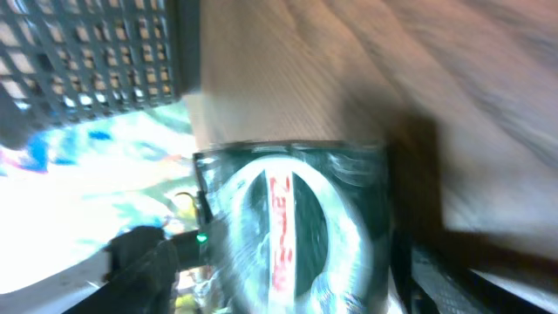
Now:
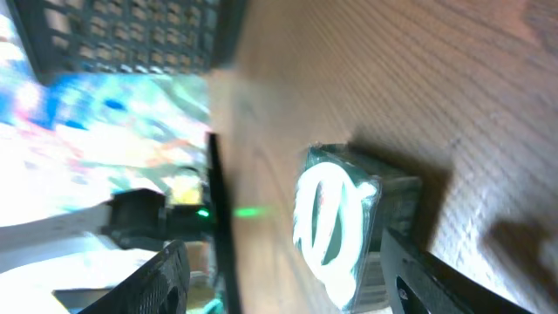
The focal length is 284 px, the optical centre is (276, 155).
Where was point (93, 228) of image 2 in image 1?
[98, 278]
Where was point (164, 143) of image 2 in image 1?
[158, 161]
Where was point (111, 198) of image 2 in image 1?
[108, 244]
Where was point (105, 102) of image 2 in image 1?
[90, 135]
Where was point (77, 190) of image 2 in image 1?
[83, 222]
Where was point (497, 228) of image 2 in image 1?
moved
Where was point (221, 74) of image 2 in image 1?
[194, 94]
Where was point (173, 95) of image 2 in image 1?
[156, 115]
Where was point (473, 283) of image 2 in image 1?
on the gripper
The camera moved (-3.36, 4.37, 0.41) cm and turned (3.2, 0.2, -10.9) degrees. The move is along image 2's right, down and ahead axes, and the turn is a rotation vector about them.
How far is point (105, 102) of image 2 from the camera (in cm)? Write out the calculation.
Same point in image 1: (90, 135)
Lens distortion: small
With the camera's turn undone = (90, 135) rotated by (-3.2, -0.2, 10.9) degrees = (95, 116)
Disparity in y = 116 − 102 = 14 px
Pixels from centre = 116 − 155 = -39 px
Depth = (focal length × move down − pixels from centre × move ahead) / disparity = (284 × 4.37 − (-39) × 0.41) / 14 = (1241.08 − (-15.99)) / 14 = 1257.07 / 14 = 89.8 cm
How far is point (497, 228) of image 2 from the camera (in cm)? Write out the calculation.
Same point in image 1: it moved, so can't triangulate
Estimated depth ≈ 8.8 cm
